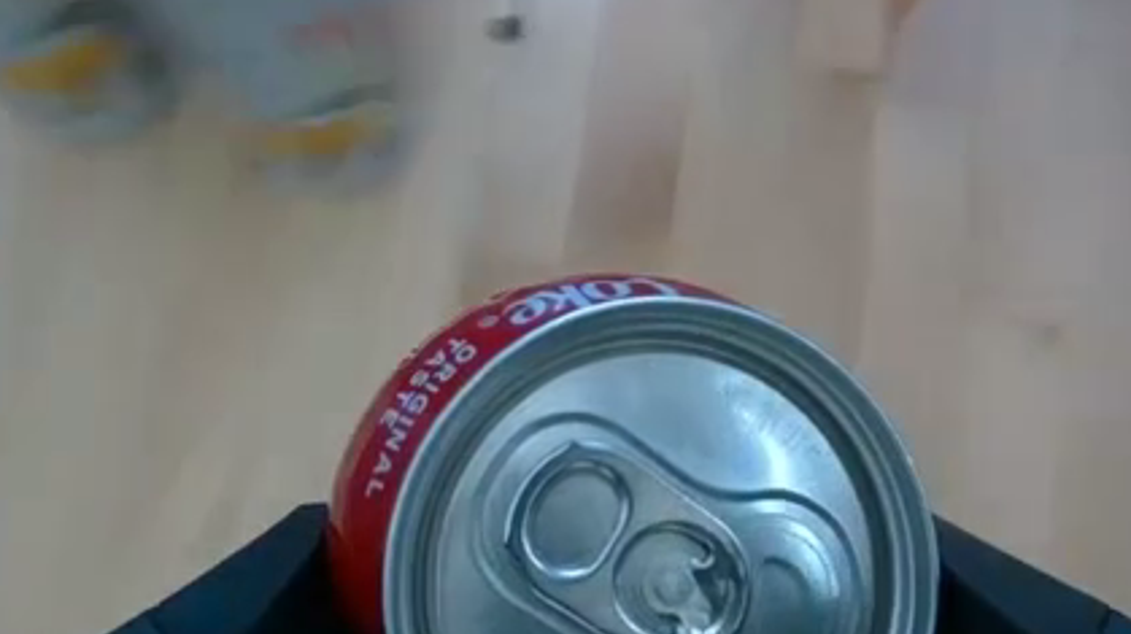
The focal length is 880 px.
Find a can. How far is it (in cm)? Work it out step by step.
Position in the image: (635, 554)
Edges: (333, 569), (938, 569)
Apparent span = 938 - 333 = 605 px
Actual span: about 5.9 cm
Depth = focal length * actual span / apparent span = 880 * 5.9 / 605 = 8.6 cm
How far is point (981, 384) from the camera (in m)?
0.402
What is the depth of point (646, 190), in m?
0.416
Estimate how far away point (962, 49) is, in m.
0.431
